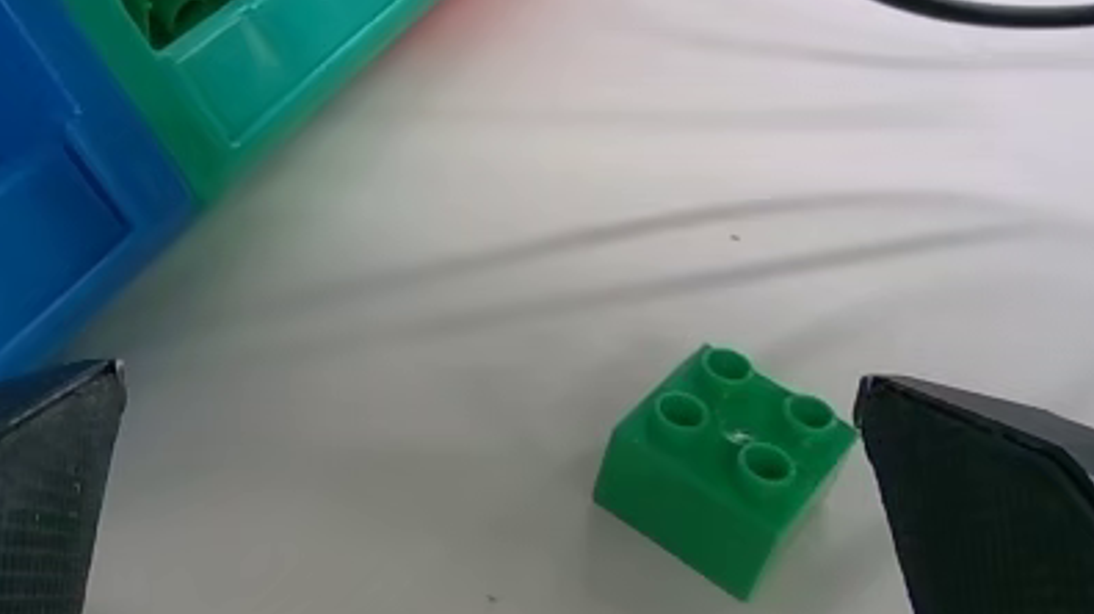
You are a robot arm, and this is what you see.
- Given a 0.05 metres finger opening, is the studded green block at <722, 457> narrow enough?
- yes
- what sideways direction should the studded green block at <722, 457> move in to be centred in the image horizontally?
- left
